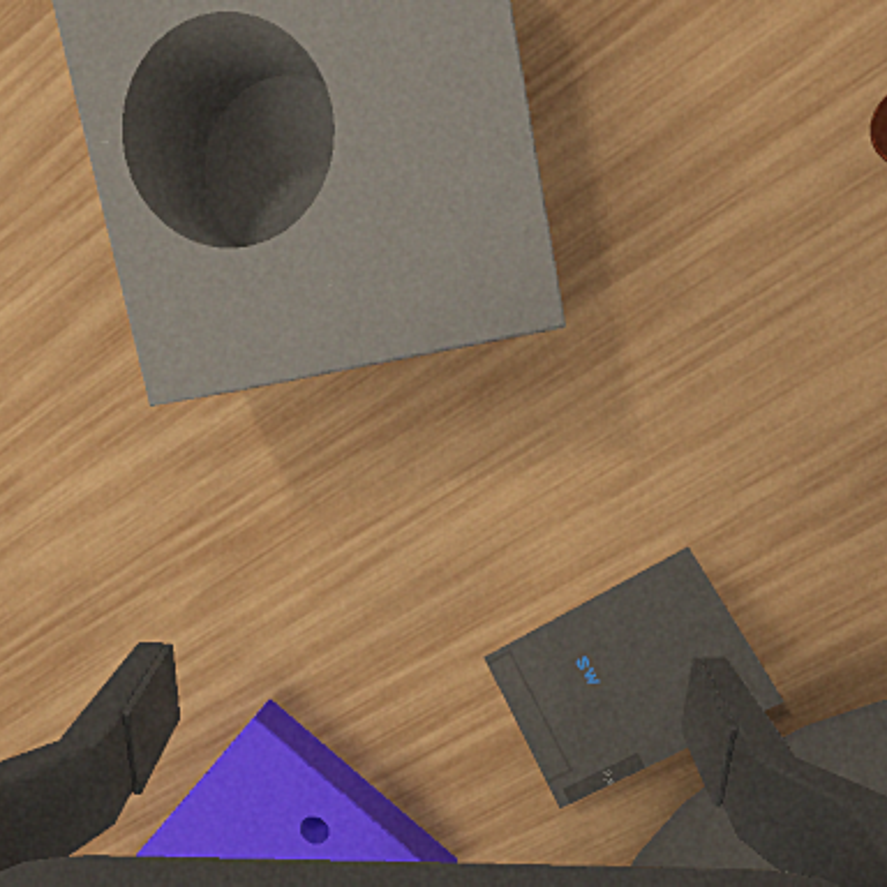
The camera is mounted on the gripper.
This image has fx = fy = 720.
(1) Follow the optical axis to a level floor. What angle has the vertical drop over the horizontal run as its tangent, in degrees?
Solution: 78 deg
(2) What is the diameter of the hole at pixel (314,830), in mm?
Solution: 10 mm
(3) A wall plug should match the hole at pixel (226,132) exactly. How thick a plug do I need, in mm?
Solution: 53 mm
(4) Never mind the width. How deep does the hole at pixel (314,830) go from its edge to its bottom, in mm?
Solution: 11 mm
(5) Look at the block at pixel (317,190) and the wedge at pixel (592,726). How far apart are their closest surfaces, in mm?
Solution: 76 mm
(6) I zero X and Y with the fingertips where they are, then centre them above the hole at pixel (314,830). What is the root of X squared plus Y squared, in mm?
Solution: 101 mm
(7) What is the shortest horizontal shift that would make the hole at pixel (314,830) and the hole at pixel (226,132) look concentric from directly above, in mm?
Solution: 209 mm
